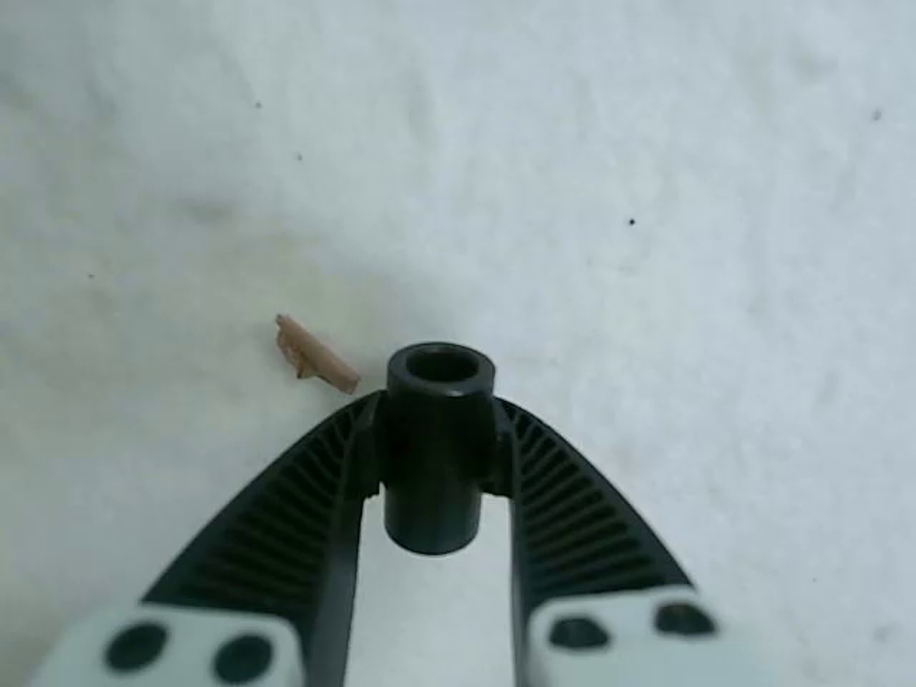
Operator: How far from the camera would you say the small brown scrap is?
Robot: 13.9 centimeters
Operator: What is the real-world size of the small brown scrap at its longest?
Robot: 2.1 centimeters
